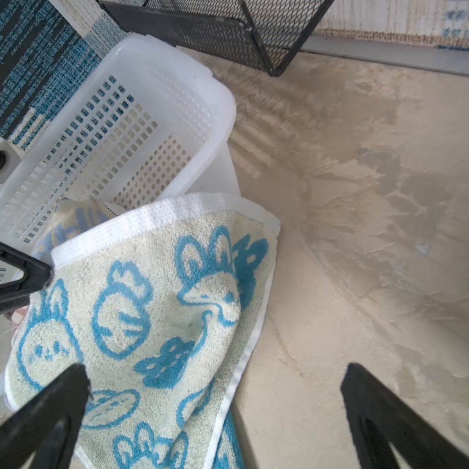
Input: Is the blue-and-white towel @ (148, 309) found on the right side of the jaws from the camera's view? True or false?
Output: false
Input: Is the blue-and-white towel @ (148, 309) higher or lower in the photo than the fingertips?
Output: The blue-and-white towel @ (148, 309) is higher in the photo.
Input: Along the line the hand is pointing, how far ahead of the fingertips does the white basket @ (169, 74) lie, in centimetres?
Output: Still 21.8 cm.
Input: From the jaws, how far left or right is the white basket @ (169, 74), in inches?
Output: That's 1.6 in left.
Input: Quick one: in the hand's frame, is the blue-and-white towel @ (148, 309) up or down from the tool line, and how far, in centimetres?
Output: Move the gripper 2.8 cm down.
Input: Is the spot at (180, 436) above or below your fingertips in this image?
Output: The spot at (180, 436) appears below the fingertips in the image.
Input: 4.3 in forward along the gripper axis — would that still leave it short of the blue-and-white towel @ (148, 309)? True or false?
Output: false
